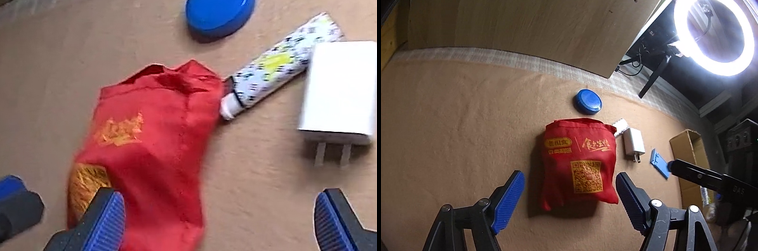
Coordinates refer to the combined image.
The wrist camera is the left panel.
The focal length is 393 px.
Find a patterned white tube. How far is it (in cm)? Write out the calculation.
Pixel: (280, 64)
Edges: (265, 50), (288, 83)
Apparent size = sqrt((288 - 265)^2 + (83 - 50)^2) = 40 px
True size ≈ 2.3 cm
Depth = focal length * true size / apparent size = 393 * 2.3 / 40 = 22.6 cm
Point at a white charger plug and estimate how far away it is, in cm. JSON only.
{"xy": [340, 95], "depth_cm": 17.5}
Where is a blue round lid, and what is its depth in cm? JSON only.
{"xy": [221, 4], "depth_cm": 25.2}
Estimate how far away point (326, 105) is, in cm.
17.7
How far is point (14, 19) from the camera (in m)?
0.466
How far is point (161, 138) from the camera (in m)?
0.197
